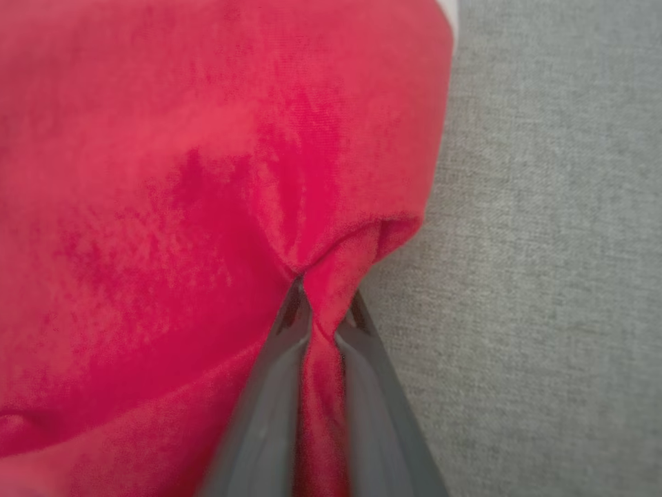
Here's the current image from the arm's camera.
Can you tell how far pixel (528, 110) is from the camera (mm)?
109 mm
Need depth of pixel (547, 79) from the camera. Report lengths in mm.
111 mm
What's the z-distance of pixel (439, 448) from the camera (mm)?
87 mm
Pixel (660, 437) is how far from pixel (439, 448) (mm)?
58 mm
